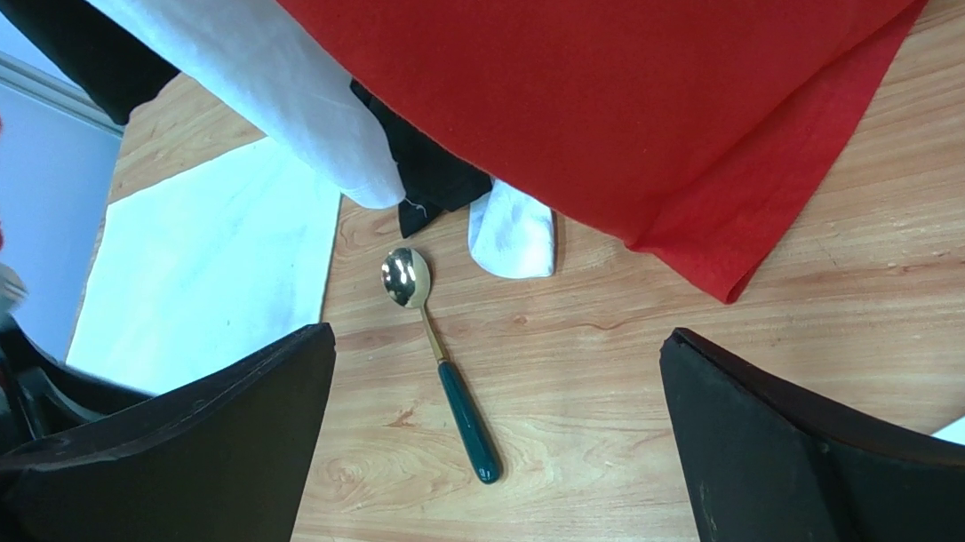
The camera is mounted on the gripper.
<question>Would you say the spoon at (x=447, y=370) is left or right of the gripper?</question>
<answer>Left for the spoon at (x=447, y=370).</answer>
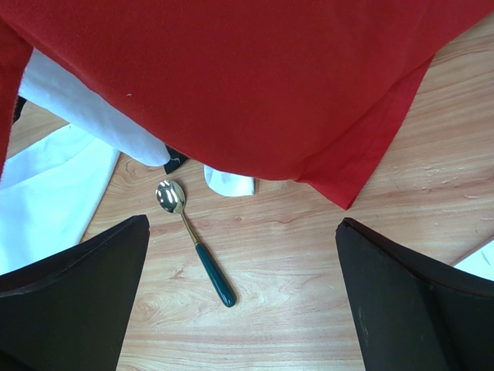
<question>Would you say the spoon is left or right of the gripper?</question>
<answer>Left for the spoon.</answer>
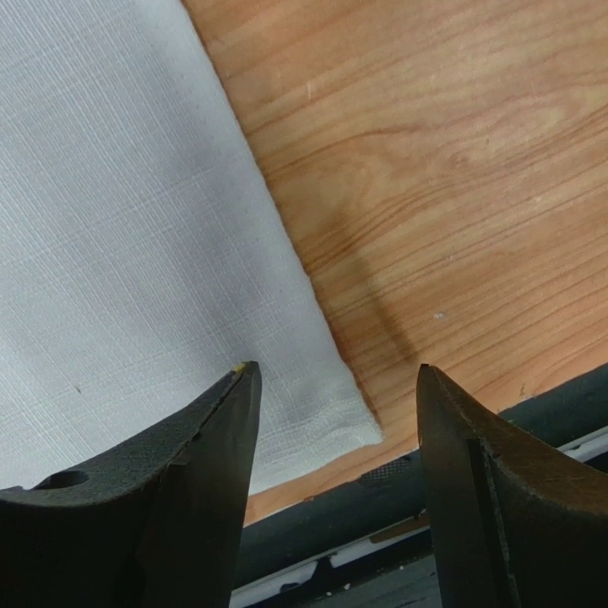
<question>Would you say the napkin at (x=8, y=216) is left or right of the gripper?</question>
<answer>Left for the napkin at (x=8, y=216).</answer>
